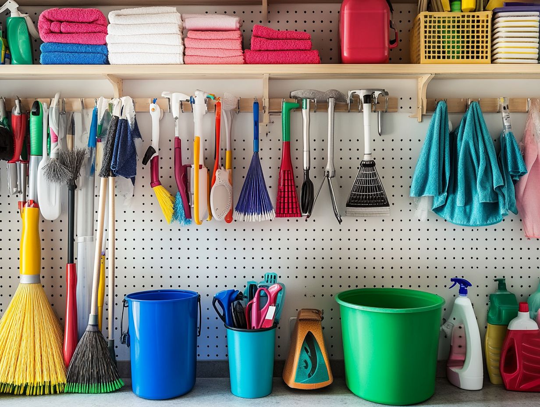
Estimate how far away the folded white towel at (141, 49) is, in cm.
154.1
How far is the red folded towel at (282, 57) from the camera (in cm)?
154.8
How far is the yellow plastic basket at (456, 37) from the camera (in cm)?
155.2
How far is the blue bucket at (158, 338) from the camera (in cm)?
145.5
